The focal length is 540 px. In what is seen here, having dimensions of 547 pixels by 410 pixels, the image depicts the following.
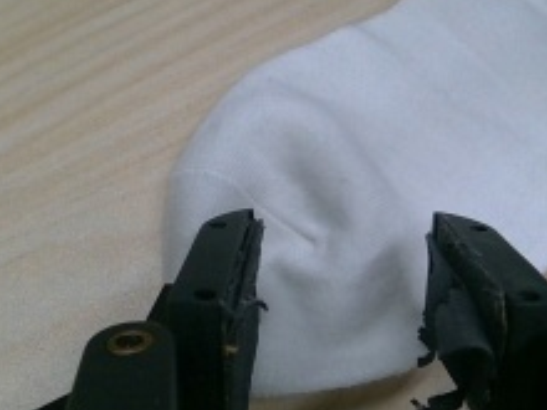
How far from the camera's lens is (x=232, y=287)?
7.4 centimetres

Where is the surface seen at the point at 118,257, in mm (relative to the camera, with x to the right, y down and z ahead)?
(-33, 11, 115)

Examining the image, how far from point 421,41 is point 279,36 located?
4.0cm

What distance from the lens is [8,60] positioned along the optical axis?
140 mm

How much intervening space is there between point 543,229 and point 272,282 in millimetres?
69

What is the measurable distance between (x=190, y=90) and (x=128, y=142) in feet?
0.07

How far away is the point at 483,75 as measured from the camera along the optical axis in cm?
14.9

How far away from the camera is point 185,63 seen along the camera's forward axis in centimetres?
14.4

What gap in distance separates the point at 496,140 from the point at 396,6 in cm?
5.2

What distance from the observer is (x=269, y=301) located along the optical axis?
9.9 cm

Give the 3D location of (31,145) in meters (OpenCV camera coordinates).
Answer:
(-0.056, -0.014, 0.128)

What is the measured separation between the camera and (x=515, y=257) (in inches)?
3.00

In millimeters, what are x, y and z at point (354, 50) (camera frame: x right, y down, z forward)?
(22, -41, 145)

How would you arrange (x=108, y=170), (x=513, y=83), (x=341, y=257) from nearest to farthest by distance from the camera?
(x=341, y=257)
(x=108, y=170)
(x=513, y=83)

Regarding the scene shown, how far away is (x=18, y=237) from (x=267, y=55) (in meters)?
0.08

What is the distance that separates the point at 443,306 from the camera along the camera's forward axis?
0.08 metres

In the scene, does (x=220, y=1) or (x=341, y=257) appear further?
(x=220, y=1)

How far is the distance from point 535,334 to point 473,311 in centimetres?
1.2

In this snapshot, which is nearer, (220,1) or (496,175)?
(496,175)

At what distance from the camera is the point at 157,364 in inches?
2.31

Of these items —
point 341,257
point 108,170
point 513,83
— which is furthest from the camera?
point 513,83

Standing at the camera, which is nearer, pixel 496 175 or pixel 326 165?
pixel 326 165

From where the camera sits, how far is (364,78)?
0.463 ft
